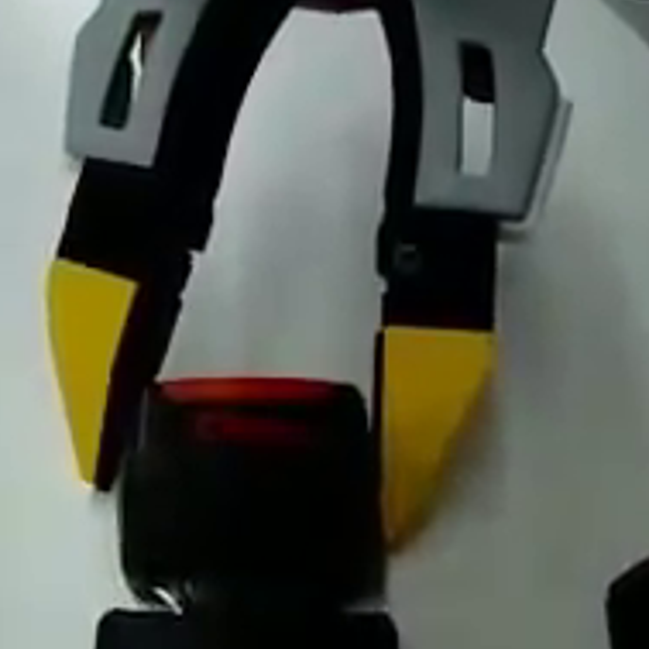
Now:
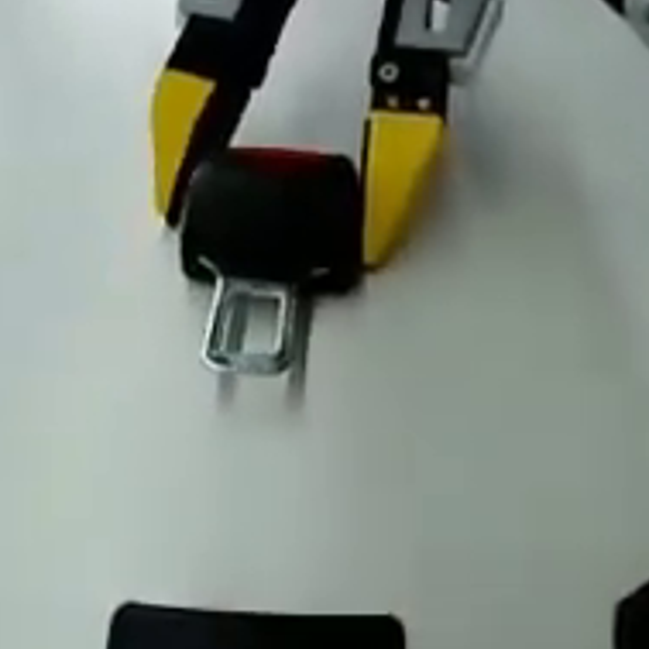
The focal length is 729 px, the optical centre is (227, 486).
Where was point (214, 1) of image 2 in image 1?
moved
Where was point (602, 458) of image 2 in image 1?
[589, 436]
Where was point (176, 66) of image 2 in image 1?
moved
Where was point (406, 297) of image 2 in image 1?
hidden
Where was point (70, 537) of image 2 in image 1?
[51, 540]
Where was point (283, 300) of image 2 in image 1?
moved
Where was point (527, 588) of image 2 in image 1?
[517, 572]
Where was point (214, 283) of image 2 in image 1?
moved
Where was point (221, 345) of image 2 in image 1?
moved
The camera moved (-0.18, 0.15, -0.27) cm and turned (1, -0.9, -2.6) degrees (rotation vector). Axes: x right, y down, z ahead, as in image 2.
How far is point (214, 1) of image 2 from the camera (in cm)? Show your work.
Same point in image 1: it moved, so can't triangulate
Estimated depth ≈ 19.8 cm
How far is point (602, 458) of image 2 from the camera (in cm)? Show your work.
Same point in image 1: (589, 436)
Lens distortion: too large to triangulate
Estimated depth ≈ 17.7 cm
